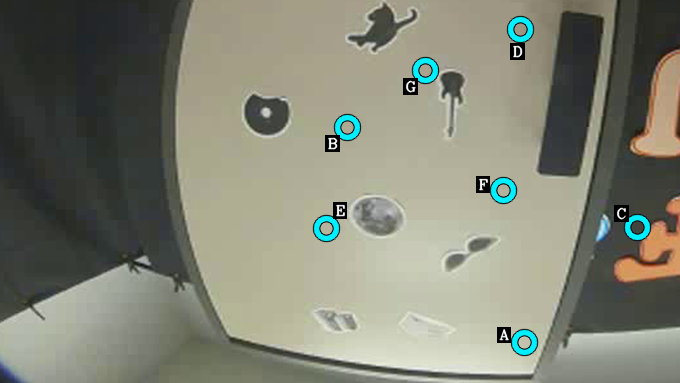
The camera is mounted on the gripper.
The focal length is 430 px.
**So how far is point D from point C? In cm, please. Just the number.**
75.3

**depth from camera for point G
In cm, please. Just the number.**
29.2

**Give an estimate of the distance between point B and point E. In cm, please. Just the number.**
11.0

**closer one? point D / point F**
point D

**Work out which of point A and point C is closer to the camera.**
point A

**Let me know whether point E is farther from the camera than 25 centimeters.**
Yes

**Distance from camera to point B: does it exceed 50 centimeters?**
No

